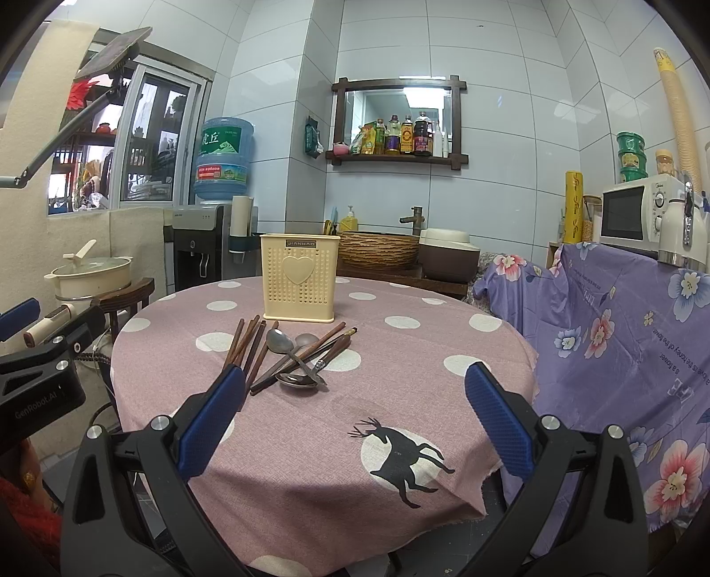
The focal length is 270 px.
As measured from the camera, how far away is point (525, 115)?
1066 millimetres

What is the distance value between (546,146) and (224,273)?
1767mm

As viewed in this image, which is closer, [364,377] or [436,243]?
[364,377]

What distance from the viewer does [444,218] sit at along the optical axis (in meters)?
1.35

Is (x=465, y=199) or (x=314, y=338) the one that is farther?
(x=465, y=199)

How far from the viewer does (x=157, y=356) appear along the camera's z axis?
30.6 centimetres

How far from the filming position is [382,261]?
3.558 feet

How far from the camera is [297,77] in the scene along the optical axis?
1.03 meters

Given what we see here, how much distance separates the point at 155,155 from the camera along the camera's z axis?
970mm

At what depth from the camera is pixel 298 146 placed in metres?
1.18

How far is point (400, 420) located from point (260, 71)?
1651 millimetres

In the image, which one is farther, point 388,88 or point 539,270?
point 388,88

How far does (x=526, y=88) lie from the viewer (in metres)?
1.01

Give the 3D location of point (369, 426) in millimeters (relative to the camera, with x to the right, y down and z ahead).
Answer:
(15, 131, 234)

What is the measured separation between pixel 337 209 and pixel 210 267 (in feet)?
2.61

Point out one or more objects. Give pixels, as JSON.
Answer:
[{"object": "purple floral cover", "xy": [621, 333]}, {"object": "microwave", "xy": [630, 218]}]

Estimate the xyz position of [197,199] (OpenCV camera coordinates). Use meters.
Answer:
(-0.778, -0.440, 1.147)

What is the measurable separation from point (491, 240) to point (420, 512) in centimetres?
138.8
